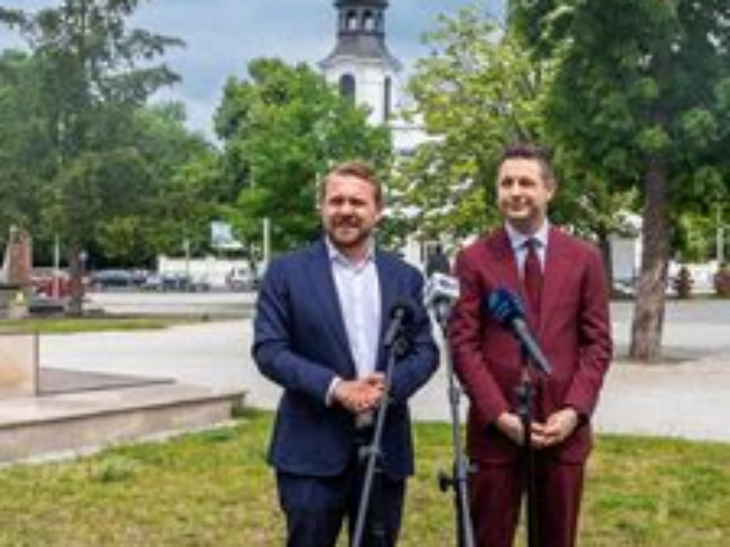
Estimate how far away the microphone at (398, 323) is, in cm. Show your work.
Edges: (400, 299), (387, 348)
Actual size across the line of sight ~ 14.3 cm
Size in the image = sqrt((400 - 387)**2 + (348 - 299)**2) = 51 px
Focal length ~ 1120 px
Depth = focal length * actual size / size in the image = 1120 * 14.3 / 51 = 314.0 cm
